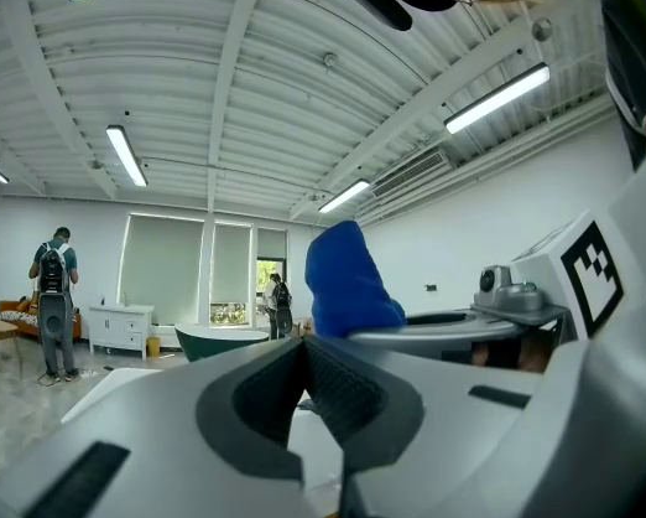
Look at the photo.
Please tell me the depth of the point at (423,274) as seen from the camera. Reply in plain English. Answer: About 315 cm.
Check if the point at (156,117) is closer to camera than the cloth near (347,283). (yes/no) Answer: no
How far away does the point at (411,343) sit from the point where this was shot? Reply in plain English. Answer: Around 10 cm.
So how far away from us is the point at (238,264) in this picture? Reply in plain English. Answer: The point at (238,264) sits about 365 cm away.
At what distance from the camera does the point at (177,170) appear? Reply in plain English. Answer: Somewhere near 212 cm.
